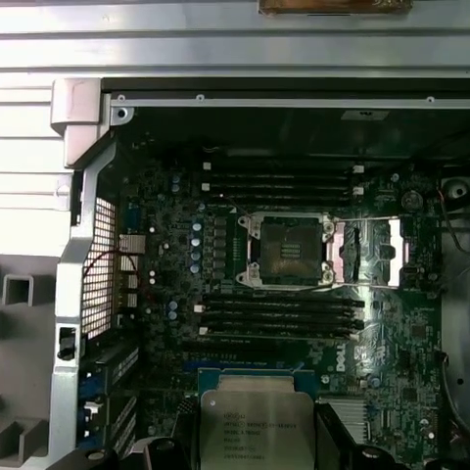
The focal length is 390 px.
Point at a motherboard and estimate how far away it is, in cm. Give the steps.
Location: (279, 263)
Opposite edges: (126, 289), (439, 319)
Size in the image = √((439 - 126)² + (319 - 289)²) = 314 px
Actual size ≈ 29.7 cm
Distance from the camera = focal length · actual size / size in the image = 390 · 29.7 / 314 = 36.9 cm
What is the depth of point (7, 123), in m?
0.427
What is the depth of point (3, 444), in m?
0.365
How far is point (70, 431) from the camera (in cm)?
23.1
